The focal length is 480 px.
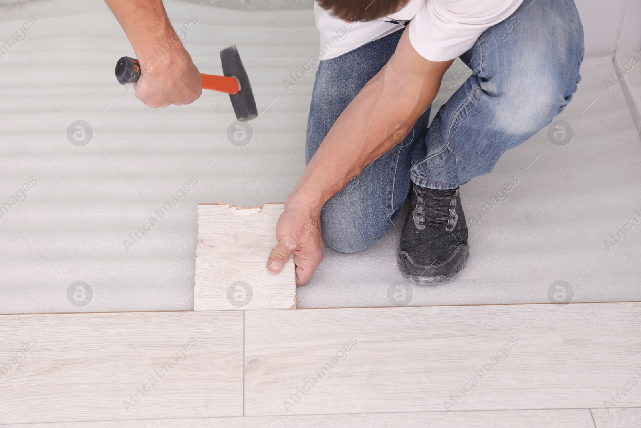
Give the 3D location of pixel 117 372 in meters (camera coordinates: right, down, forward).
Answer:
(-0.44, 0.34, 1.04)

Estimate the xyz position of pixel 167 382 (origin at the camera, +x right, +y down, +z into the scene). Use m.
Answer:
(-0.33, 0.37, 1.03)

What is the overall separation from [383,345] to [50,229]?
94 cm

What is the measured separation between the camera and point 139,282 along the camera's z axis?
1.23 metres

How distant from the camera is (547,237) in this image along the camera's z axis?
1356mm

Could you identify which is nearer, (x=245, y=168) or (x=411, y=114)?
(x=411, y=114)

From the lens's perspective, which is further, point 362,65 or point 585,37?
point 585,37

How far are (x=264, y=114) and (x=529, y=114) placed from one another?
87cm

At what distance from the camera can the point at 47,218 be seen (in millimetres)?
1315

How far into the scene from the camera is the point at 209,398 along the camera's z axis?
1017 mm

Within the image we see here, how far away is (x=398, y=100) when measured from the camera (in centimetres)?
100

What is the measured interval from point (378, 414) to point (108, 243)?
0.82 m

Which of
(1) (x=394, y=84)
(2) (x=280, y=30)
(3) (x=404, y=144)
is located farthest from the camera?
(2) (x=280, y=30)

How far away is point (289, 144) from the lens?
153cm

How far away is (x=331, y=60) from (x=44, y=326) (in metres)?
0.96

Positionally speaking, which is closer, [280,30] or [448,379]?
[448,379]

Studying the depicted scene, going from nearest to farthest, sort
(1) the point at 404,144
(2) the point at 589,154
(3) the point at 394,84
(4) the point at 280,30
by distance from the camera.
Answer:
(3) the point at 394,84 → (1) the point at 404,144 → (2) the point at 589,154 → (4) the point at 280,30

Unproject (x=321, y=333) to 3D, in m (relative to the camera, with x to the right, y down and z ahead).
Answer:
(0.00, 0.28, 1.12)

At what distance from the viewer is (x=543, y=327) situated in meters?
1.16

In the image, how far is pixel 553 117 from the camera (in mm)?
1021

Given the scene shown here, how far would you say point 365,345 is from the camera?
1.10 metres

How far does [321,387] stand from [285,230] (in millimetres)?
366

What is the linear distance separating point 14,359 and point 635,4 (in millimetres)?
2179
